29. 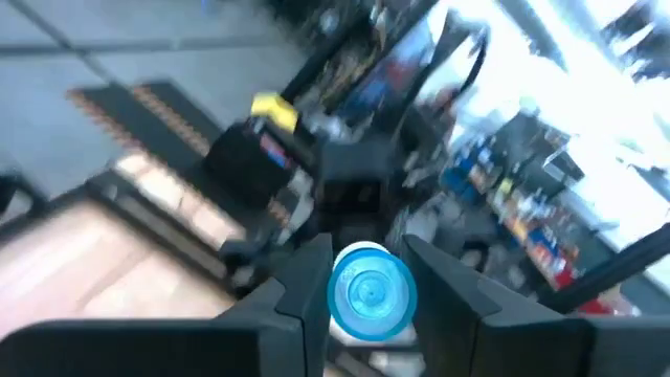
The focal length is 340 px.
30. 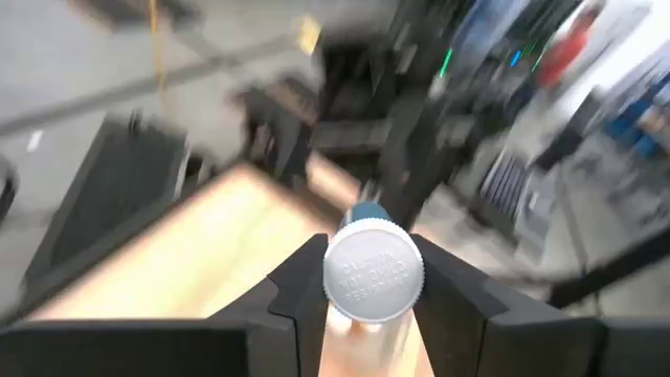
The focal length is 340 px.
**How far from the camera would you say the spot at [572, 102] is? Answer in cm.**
458

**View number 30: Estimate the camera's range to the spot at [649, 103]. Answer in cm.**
426

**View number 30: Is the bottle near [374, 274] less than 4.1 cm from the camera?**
no

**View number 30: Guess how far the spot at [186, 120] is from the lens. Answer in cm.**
207

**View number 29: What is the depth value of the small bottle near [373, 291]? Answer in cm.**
9

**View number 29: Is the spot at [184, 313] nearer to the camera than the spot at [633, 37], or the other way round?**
spot at [184, 313]

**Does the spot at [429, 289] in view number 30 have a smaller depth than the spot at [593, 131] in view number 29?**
yes

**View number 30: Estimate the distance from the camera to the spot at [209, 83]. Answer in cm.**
244

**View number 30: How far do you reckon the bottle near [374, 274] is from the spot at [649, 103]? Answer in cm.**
586

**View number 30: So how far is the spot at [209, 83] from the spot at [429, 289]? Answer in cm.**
266

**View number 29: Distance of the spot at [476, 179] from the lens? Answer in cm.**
470

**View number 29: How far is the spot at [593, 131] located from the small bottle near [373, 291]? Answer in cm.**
477

